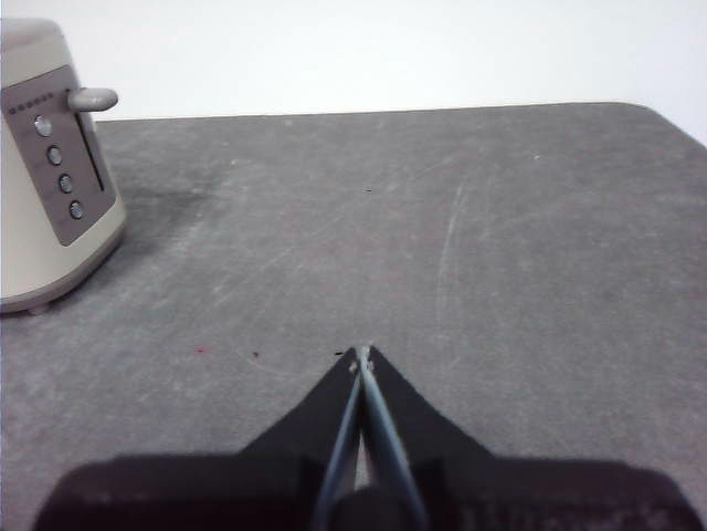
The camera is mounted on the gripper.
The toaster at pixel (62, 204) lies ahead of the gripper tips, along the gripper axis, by 24 cm.
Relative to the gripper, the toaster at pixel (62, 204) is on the left.
